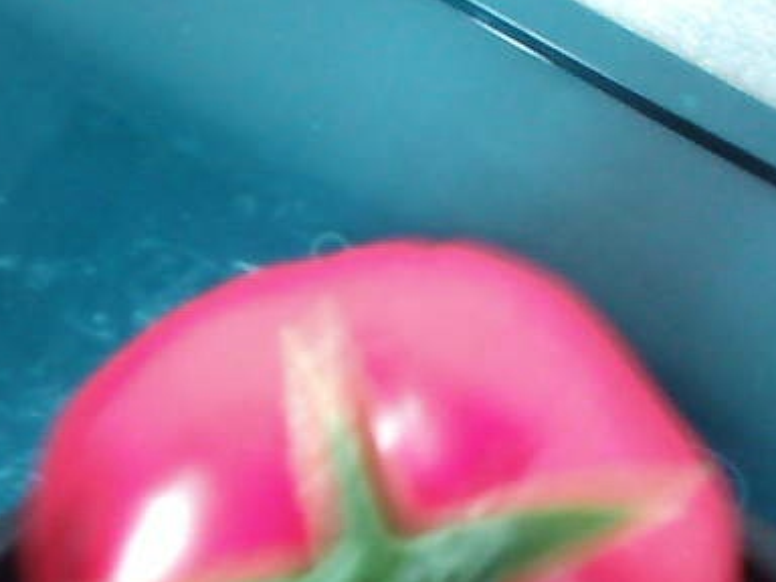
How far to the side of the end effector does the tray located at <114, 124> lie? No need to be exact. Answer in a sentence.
The lateral move that lines the hand up with the tray located at <114, 124> is 5 cm left.

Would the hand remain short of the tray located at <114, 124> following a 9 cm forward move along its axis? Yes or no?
no

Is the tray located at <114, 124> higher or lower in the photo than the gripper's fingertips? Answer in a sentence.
The tray located at <114, 124> is higher in the photo.

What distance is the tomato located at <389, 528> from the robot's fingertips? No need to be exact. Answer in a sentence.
The tomato located at <389, 528> lies roughly 4 cm from the fingertips.

